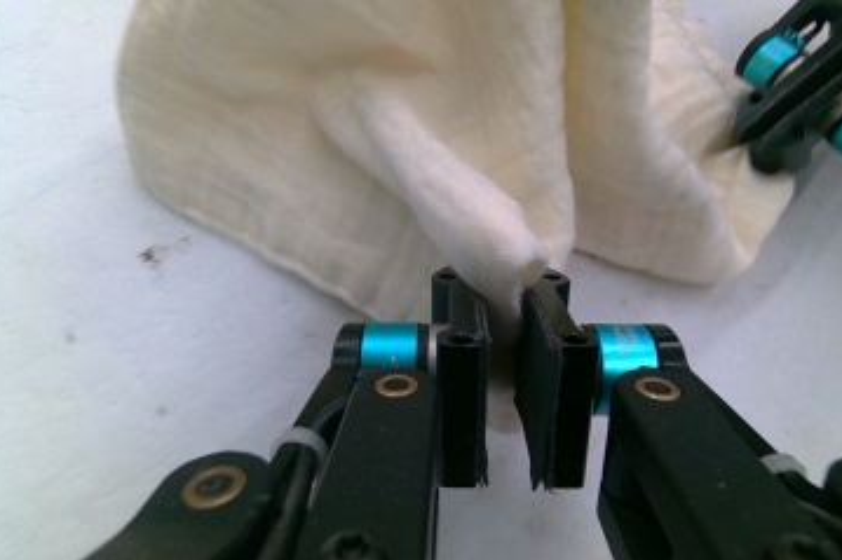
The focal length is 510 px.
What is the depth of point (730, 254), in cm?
14.2
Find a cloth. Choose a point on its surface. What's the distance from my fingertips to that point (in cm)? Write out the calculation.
Where the fingertips would meet: pixel (489, 315), depth ≈ 11.4 cm
Cloth: pixel (395, 137), depth ≈ 9.8 cm
Ahead = object depth − fingertip depth = 9.8 − 11.4 = -1.6 cm
Right of the fingertips ≈ -1.9 cm
Down from the fingertips ≈ -3.5 cm
Straight-line distance = √(ahead² + right² + down²) = √((-1.6)² + (-1.9)² + (-3.5)²) = 4.3 cm
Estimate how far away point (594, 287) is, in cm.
14.2
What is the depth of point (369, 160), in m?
0.105
